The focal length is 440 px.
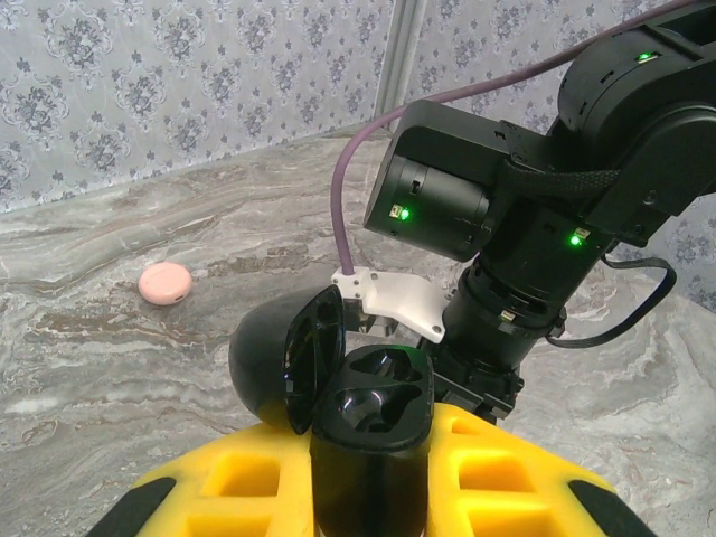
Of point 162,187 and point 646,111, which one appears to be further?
point 162,187

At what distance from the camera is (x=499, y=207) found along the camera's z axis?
198 mm

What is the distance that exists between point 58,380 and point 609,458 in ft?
1.559

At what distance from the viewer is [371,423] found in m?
0.070

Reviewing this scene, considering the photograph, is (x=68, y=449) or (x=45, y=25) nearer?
(x=68, y=449)

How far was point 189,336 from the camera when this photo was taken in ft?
1.342

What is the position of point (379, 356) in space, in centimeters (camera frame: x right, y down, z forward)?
(0.5, 1.7, 8.5)

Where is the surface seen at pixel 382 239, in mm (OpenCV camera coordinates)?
(34, -37, 571)

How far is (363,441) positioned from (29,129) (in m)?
0.569

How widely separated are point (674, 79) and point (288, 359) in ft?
0.564

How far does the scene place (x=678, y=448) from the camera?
0.408 meters

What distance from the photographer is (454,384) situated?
248 mm

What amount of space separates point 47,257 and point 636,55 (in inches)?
20.34

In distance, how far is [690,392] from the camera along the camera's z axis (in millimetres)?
464

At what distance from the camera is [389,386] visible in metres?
0.074

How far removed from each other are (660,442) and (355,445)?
472 mm

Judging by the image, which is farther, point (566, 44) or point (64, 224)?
point (566, 44)

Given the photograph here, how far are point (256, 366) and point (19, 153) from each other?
1.837 ft

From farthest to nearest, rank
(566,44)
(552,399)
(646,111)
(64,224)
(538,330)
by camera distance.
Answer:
(566,44)
(64,224)
(552,399)
(538,330)
(646,111)

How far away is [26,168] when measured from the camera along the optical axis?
487 mm

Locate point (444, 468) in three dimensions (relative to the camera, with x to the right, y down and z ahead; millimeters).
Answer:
(13, 28, 62)

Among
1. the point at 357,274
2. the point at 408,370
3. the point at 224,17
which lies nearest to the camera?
the point at 408,370

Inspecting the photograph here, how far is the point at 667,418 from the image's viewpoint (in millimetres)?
431
